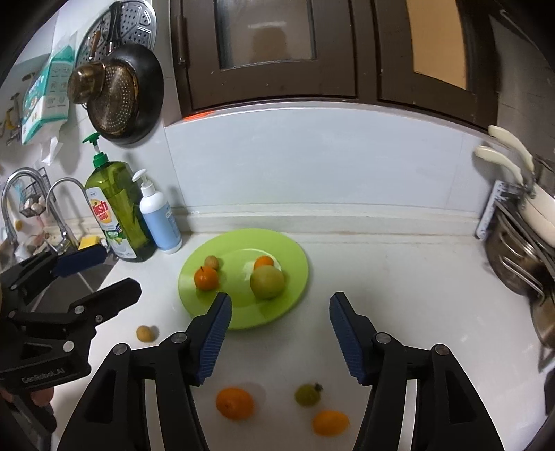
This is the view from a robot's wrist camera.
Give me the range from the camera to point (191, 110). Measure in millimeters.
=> 369
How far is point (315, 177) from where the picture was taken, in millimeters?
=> 380
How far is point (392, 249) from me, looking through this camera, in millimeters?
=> 384
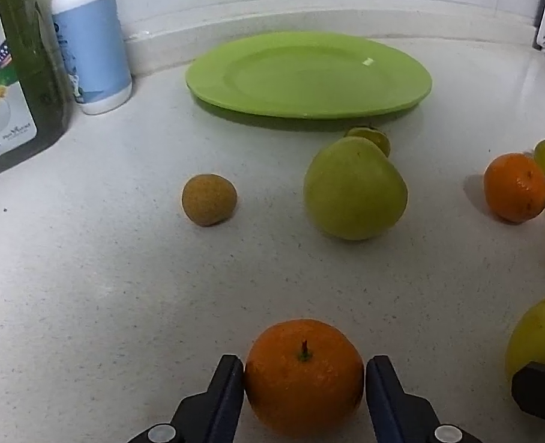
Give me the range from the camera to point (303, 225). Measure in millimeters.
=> 194
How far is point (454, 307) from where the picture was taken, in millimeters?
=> 152
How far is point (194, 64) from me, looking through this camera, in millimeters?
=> 330
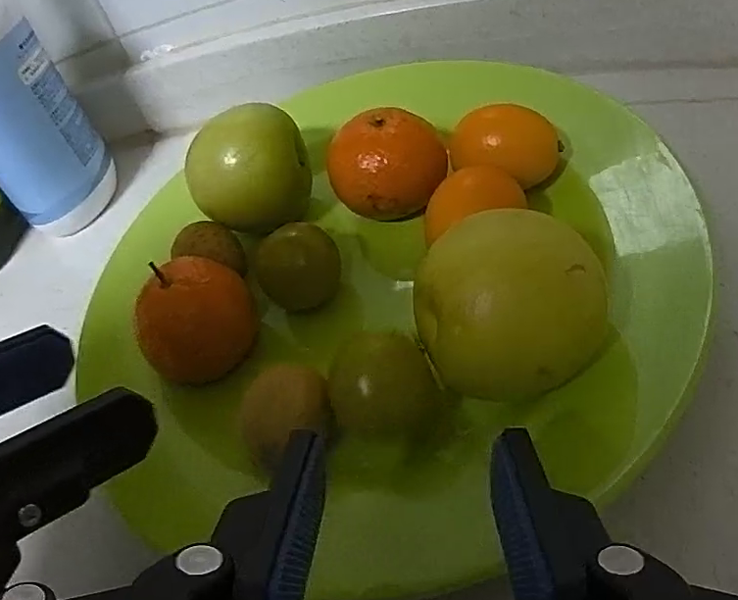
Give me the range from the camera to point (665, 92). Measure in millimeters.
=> 232
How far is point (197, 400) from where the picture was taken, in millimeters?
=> 190
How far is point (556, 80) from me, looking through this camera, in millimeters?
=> 221
